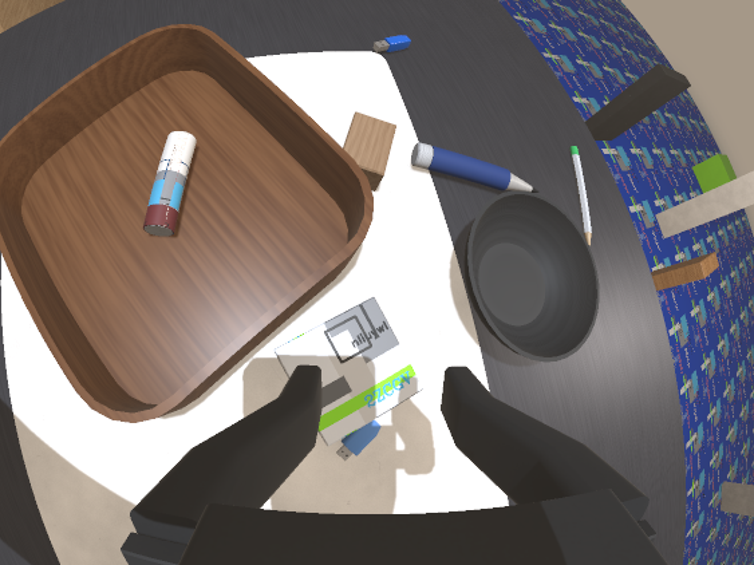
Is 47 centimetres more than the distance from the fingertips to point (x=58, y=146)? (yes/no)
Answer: Yes.
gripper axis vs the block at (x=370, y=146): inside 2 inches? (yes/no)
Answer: No.
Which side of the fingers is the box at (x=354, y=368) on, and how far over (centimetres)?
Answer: Roughly 1.1 centimetres to the left for the box at (x=354, y=368).
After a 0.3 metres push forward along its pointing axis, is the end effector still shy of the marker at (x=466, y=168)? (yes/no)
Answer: No.
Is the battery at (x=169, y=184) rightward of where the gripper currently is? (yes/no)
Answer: No.
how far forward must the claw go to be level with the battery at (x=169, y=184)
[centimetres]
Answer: That'd be 8.9 centimetres.
